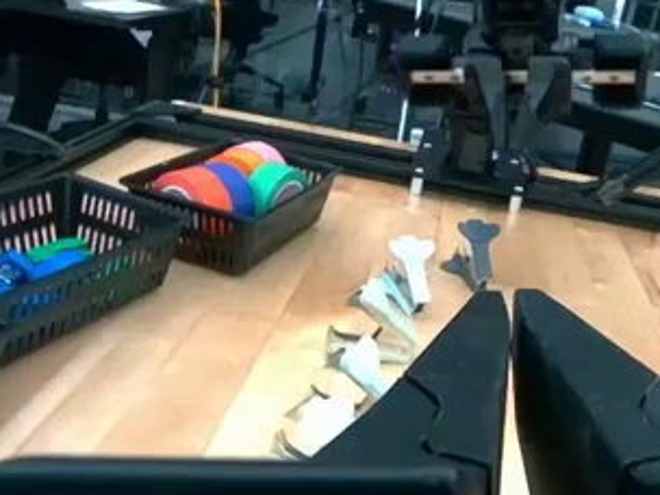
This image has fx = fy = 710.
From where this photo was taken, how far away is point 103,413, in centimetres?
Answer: ~38.0cm.
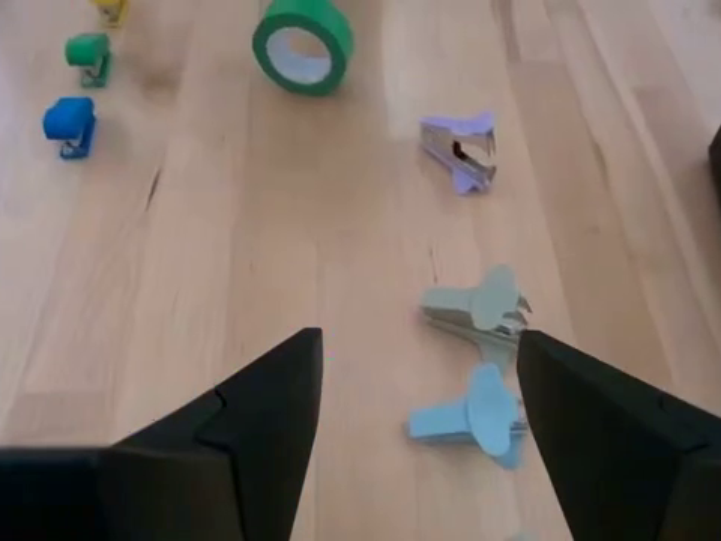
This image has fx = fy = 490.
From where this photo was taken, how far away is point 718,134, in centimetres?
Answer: ~30.8cm.
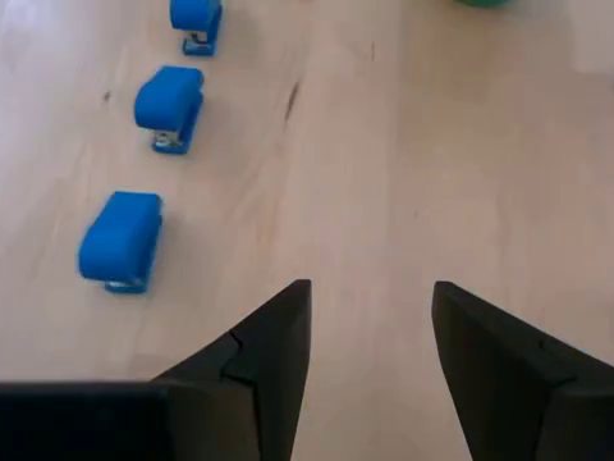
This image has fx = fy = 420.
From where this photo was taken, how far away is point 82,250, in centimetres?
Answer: ~15.1cm.
